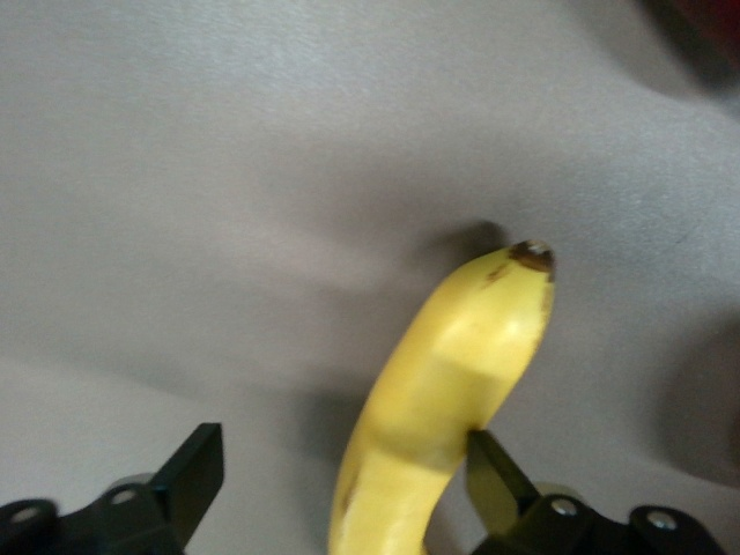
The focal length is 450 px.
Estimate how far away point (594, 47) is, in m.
0.13
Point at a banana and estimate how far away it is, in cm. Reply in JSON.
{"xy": [468, 346], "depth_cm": 13.2}
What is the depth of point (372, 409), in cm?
14.8
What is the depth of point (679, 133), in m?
0.14
